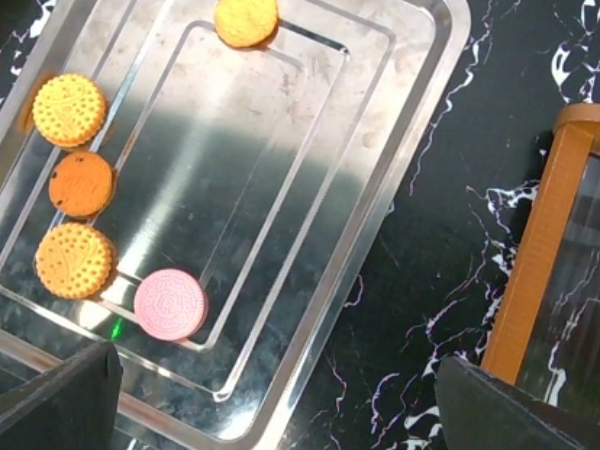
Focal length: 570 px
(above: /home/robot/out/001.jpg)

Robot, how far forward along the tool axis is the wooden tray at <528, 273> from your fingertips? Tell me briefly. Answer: The wooden tray at <528, 273>: 0.141 metres.
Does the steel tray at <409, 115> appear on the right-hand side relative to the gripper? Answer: yes
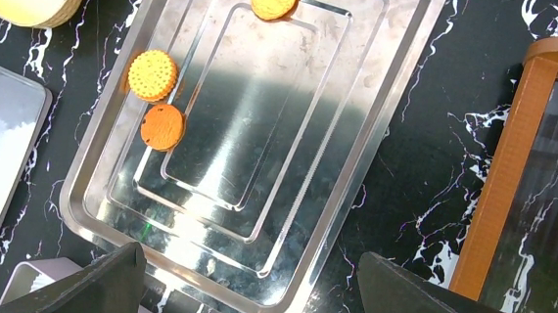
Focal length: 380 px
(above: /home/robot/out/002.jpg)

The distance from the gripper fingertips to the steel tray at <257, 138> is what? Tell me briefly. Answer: Approximately 0.213 metres.
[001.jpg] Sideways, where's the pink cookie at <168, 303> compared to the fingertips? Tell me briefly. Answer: My estimate is 0.066 metres left.
